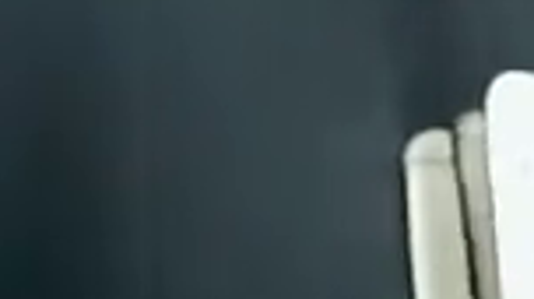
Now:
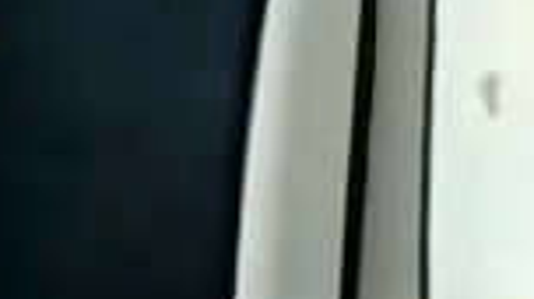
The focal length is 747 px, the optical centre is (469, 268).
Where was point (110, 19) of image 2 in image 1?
[348, 245]
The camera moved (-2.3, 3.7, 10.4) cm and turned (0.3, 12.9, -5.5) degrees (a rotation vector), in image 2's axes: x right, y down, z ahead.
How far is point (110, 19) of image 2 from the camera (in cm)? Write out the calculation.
In image 1: (348, 245)
Lens distortion: too large to triangulate
Estimated depth ≈ 13.2 cm
